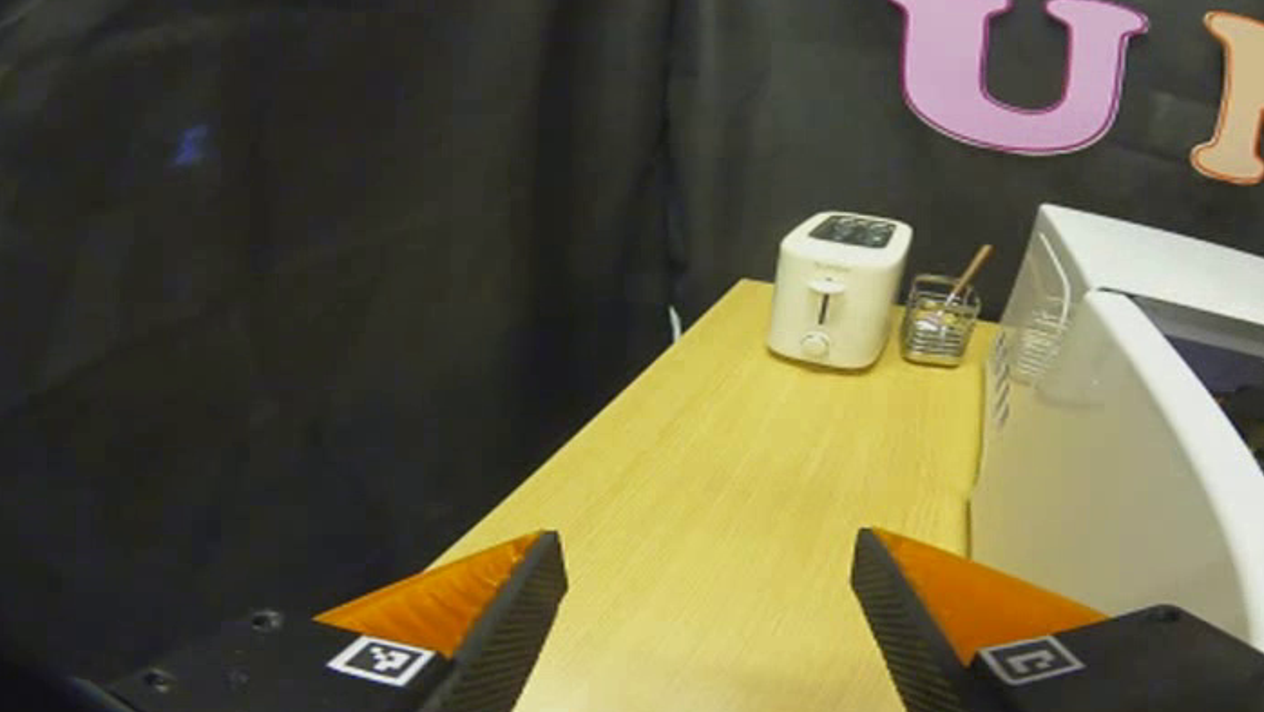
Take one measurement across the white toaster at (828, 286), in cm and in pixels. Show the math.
True span ≈ 12.4 cm
Edges: (776, 276), (897, 300)
Span in pixels = √((897 - 776)² + (300 - 276)²) = 123 px
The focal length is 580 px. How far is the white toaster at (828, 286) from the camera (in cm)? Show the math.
Depth = focal length × true span / span in pixels = 580 × 12.4 / 123 = 58.5 cm
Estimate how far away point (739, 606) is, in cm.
32.5
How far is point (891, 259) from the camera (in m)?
0.545
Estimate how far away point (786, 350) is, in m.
0.598
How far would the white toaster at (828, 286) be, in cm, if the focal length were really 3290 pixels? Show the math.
Depth = focal length × true span / span in pixels = 3290 × 12.4 / 123 = 331.7 cm
